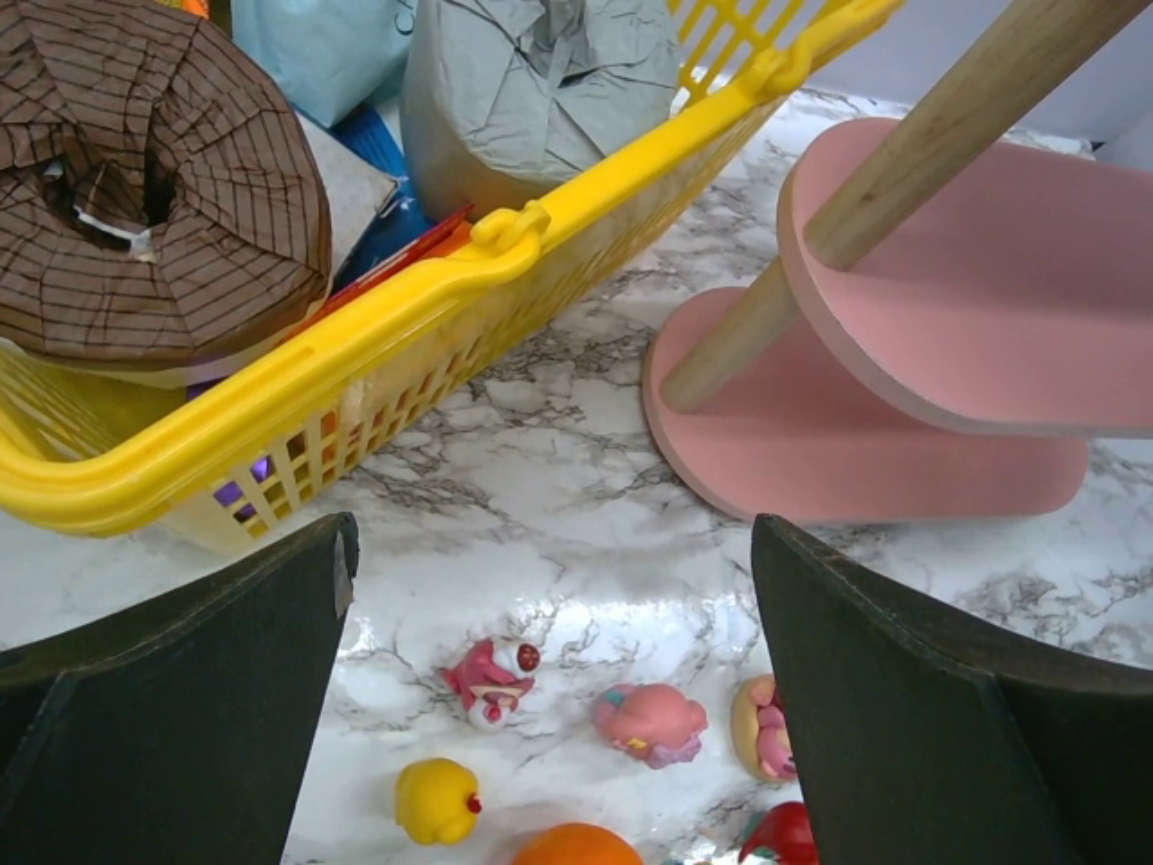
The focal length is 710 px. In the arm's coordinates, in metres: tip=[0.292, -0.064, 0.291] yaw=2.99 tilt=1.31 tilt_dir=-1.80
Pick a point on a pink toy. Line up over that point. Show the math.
Pink toy: at (645, 721)
Where the gripper would land: (417, 671)
Offset right in the image ≈ 0.113 m
Offset up in the image ≈ -0.026 m
Image right, in the arm's axes = (cos(yaw), sin(yaw)) = (cos(2.99), sin(2.99)) = (-0.989, 0.151)
Image up, in the arm's axes = (-sin(yaw), cos(yaw)) = (-0.151, -0.989)
Move = offset right × image right + offset up × image up = 0.113 × (-0.989, 0.151) + (-0.026) × (-0.151, -0.989) = (-0.108, 0.043) m
New position = tip + move = (0.292, -0.064) + (-0.108, 0.043) = (0.184, -0.021) m
Length of the move = √((-0.108)² + 0.043²) = 0.116 m
Lined up before the move (within 0.02 m)? 0.116 ≥ 0.02, so no
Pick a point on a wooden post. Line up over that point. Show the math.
Wooden post: at (1034, 45)
Where the gripper would land: (417, 671)
Offset right in the image ≈ 0.143 m
Offset up in the image ≈ 0.159 m
Image right, in the arm's axes = (cos(yaw), sin(yaw)) = (cos(2.99), sin(2.99)) = (-0.989, 0.151)
Image up, in the arm's axes = (-sin(yaw), cos(yaw)) = (-0.151, -0.989)
Move = offset right × image right + offset up × image up = 0.143 × (-0.989, 0.151) + 0.159 × (-0.151, -0.989) = (-0.165, -0.136) m
New position = tip + move = (0.292, -0.064) + (-0.165, -0.136) = (0.127, -0.200) m
Length of the move = √((-0.165)² + (-0.136)²) = 0.214 m
Lined up before the move (within 0.02 m)? 0.214 ≥ 0.02, so no
